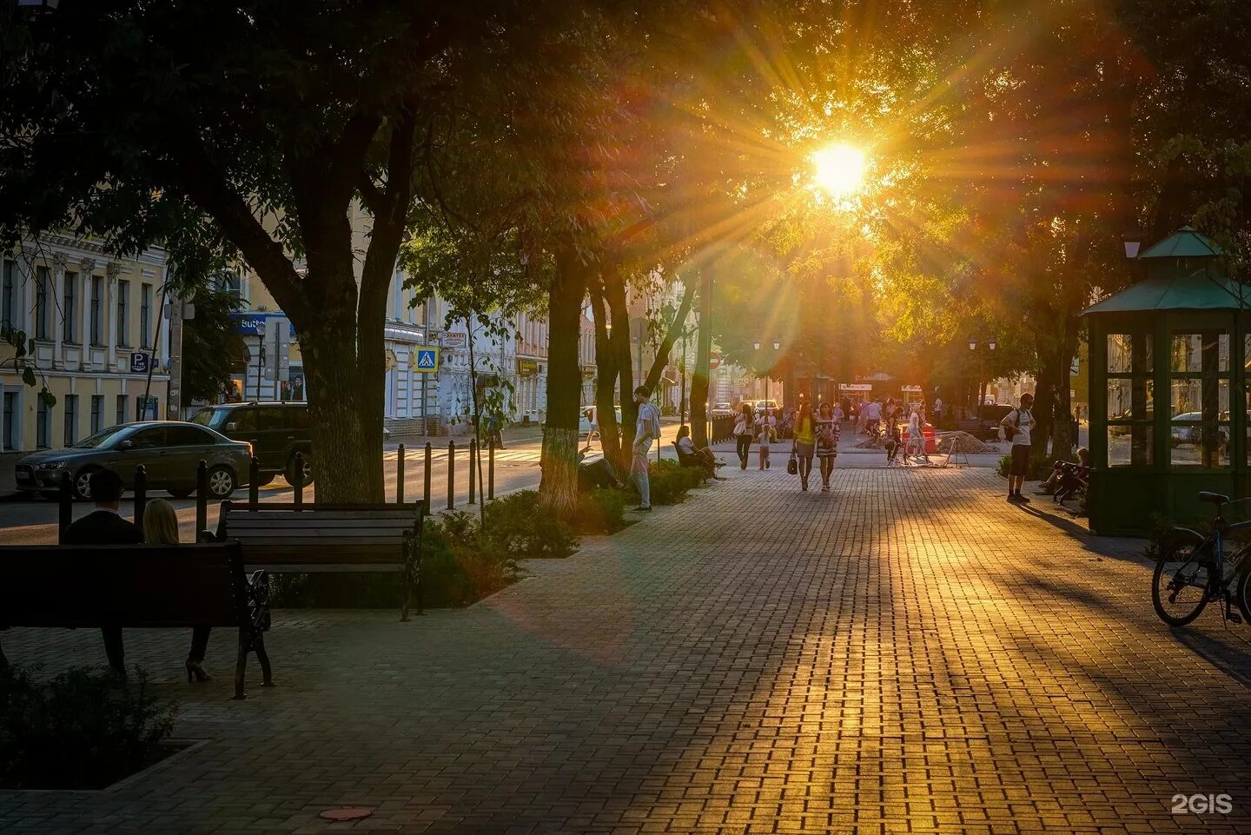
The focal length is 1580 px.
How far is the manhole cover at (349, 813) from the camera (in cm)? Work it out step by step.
Edges: (318, 813), (372, 813)
Physical size: about 21.8 cm
Size in the image = 372 - 318 = 54 px
Distance from the camera = focal length * physical size / size in the image = 1580 * 21.8 / 54 = 637.9 cm
